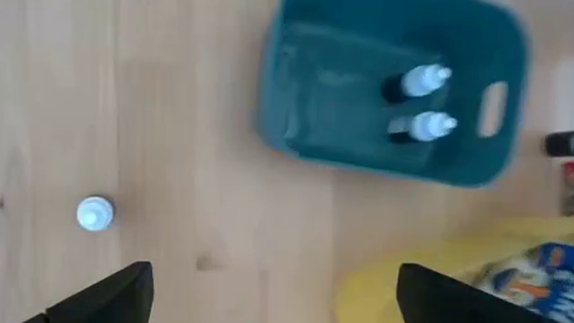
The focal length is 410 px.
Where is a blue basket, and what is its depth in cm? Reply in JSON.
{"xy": [352, 38], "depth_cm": 26.5}
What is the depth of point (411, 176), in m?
0.245
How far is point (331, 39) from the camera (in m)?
0.264
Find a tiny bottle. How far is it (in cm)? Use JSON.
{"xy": [411, 85], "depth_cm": 24.7}
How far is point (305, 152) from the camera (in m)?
0.265
